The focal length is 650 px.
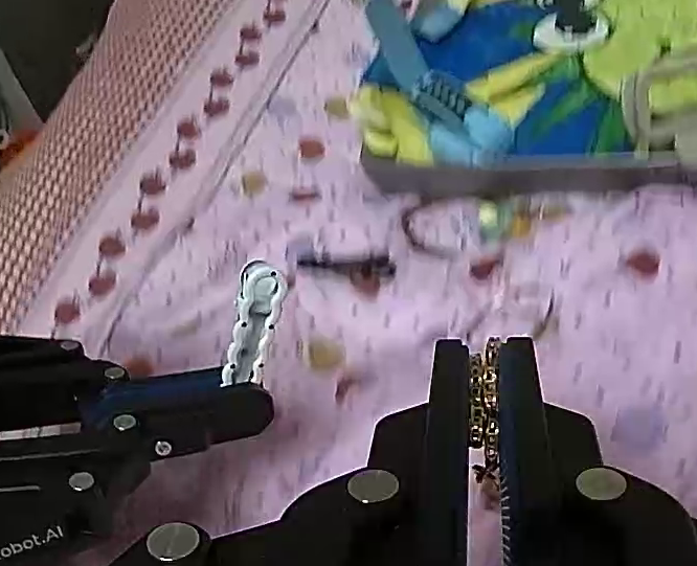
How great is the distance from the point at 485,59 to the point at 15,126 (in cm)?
222.7

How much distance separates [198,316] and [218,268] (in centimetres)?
3.2

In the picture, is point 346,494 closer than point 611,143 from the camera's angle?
Yes

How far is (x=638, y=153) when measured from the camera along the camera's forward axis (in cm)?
28.9

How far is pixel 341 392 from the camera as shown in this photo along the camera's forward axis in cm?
26.8

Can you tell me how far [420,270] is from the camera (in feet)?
1.103

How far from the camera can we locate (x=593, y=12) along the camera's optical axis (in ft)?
1.298

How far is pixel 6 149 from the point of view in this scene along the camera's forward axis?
80.77 inches

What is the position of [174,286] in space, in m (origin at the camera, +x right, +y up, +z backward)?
(-0.099, -0.004, -0.355)

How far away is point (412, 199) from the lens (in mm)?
386

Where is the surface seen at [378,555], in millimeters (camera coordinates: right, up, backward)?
(3, -35, -77)

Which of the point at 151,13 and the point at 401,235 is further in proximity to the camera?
the point at 151,13

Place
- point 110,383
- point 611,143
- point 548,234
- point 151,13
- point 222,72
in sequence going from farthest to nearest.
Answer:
point 151,13, point 222,72, point 611,143, point 548,234, point 110,383

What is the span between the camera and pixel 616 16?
38.4cm

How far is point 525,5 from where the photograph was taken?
431 millimetres

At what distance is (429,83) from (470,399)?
295 millimetres

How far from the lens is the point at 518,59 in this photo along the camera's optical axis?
40.6 cm

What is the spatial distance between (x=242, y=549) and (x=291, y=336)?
23.8 cm

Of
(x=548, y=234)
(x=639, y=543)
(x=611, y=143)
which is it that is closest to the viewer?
(x=639, y=543)

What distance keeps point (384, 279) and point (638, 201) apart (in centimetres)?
13.6

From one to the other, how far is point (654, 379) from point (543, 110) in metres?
0.226

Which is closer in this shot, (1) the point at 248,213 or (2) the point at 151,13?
(1) the point at 248,213

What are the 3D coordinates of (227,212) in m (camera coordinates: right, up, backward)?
(-0.074, 0.041, -0.388)
